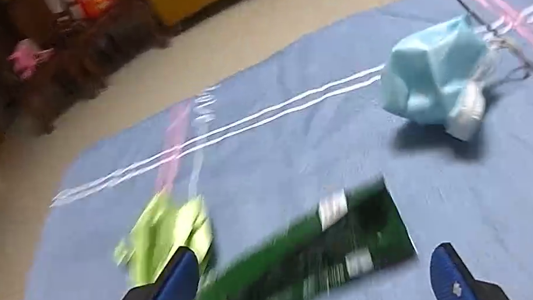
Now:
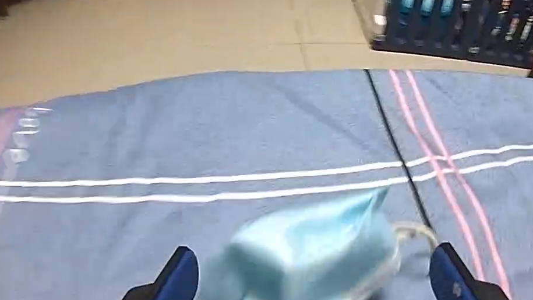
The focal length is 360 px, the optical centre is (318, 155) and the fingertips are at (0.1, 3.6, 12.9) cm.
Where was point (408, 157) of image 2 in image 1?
[489, 21]
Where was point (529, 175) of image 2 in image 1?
out of view
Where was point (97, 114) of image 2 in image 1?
[261, 72]
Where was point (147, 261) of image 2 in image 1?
[336, 128]
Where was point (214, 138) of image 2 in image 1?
[355, 51]
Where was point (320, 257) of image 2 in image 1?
[443, 42]
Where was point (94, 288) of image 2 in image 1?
[302, 157]
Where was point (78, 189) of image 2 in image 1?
[267, 114]
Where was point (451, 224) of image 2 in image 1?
[532, 48]
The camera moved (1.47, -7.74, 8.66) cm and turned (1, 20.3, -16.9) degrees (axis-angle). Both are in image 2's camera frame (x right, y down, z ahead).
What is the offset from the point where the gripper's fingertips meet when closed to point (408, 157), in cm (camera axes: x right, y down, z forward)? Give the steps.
Match in image 1: (489, 21)
Lens distortion: too large to triangulate
Depth by eye ≈ 22.3 cm
Right of the camera = (x - centre x) · depth / focal length = (408 - 318) · 22.3 / 360 = 5.6 cm
Down from the camera = (y - centre y) · depth / focal length = (157 - 155) · 22.3 / 360 = 0.1 cm
From the fingertips = (right, down, depth) - fingertips = (5.6, 0.1, 22.3) - (0.1, 3.6, 12.9) = (5.5, -3.5, 9.4) cm
Is that point where the fingertips would close? no
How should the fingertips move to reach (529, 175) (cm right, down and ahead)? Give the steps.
Match in image 1: out of view, so can't triangulate
Depth by eye ≈ 21.5 cm
Right of the camera ≈ 14.5 cm
Down from the camera ≈ 1.3 cm
From the fingertips = (right, down, depth) - fingertips = (14.5, 1.3, 21.5) - (0.1, 3.6, 12.9) = (14.4, -2.3, 8.6) cm
Is that point where the fingertips would close? no
